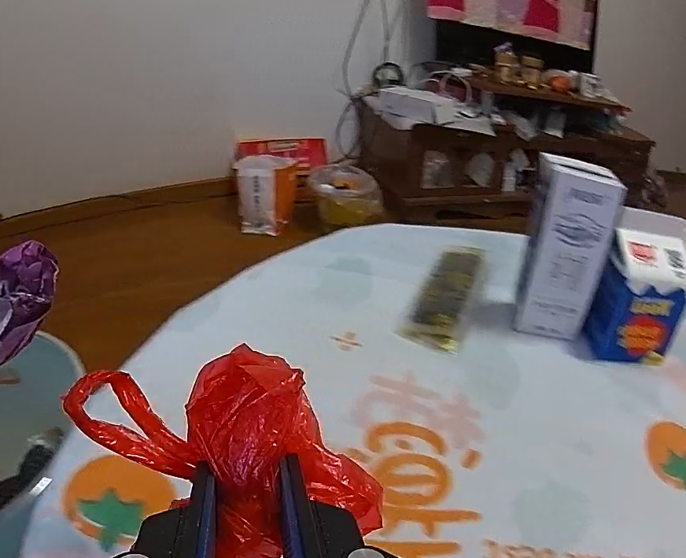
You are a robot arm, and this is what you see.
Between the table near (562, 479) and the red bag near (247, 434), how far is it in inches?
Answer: 8.8
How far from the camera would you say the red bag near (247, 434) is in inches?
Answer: 4.2
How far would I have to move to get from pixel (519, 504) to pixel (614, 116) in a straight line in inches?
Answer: 92.2
